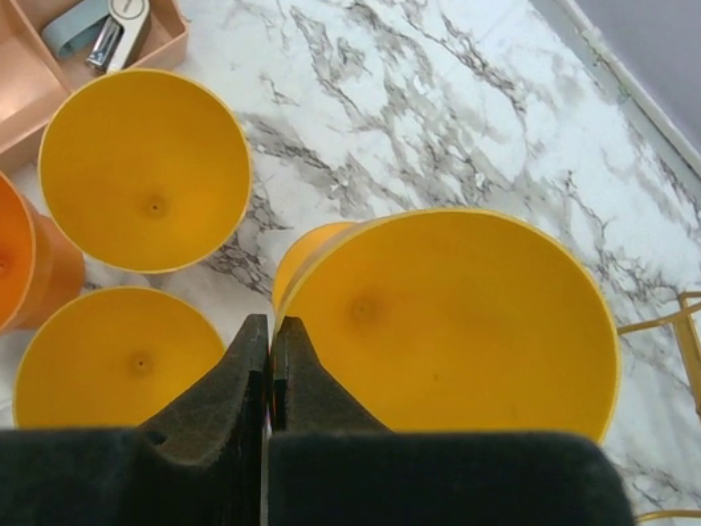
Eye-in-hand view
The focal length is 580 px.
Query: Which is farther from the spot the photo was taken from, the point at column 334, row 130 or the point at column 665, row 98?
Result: the point at column 665, row 98
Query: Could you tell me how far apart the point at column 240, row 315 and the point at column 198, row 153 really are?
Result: 15.9 cm
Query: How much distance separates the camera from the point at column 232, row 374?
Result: 10.0 cm
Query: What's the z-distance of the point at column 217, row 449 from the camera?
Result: 6.5 cm
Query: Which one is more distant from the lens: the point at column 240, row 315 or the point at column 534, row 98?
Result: the point at column 534, row 98
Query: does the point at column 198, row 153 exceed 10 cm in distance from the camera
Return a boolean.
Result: true
